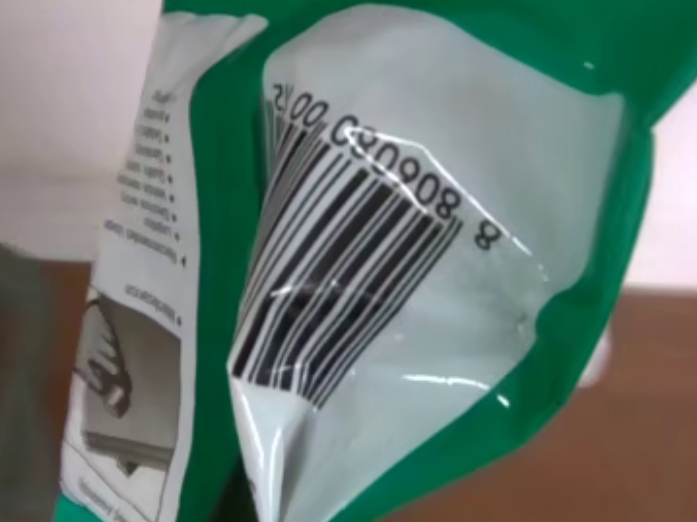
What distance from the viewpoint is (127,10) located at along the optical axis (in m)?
0.551

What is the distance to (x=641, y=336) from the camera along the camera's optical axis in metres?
0.735

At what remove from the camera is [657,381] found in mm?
691

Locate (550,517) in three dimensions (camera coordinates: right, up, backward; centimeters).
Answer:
(17.5, -22.5, -56.9)

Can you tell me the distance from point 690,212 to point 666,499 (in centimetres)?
29.4

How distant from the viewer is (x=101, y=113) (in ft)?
2.036

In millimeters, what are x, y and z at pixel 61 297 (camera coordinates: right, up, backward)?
(-333, -43, -702)

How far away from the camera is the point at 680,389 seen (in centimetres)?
68.5

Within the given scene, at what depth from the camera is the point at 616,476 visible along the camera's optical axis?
1.982 ft

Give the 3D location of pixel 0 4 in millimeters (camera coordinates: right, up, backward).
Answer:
(-318, 235, -547)

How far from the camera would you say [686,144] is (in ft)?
2.100

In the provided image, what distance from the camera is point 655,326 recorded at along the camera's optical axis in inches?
29.41

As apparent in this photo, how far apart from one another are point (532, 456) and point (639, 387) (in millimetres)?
157

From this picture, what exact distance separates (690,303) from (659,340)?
3.34 inches

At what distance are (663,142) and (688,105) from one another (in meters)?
0.040

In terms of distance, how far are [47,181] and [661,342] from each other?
0.707 meters

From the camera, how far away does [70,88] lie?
60.1 centimetres

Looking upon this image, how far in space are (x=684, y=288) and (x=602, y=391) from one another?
0.188 m
